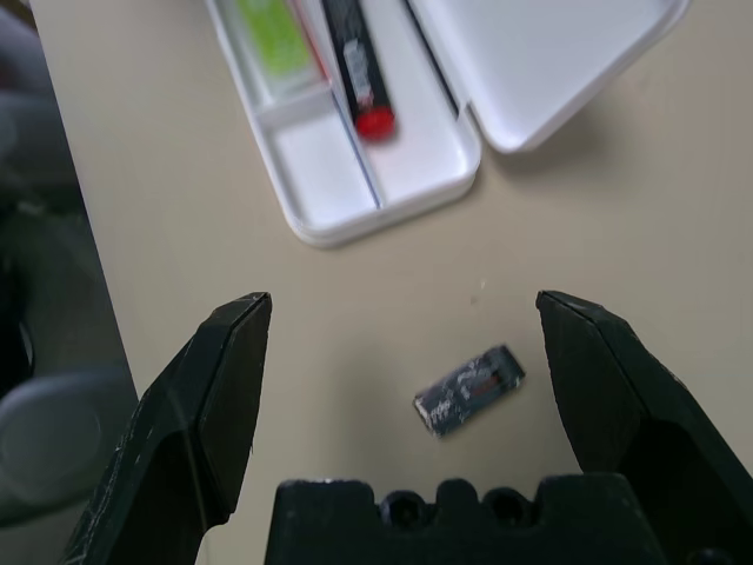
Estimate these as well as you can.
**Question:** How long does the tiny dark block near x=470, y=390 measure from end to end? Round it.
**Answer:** approx. 4 centimeters

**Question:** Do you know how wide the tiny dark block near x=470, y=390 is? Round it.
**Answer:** approx. 2 centimeters

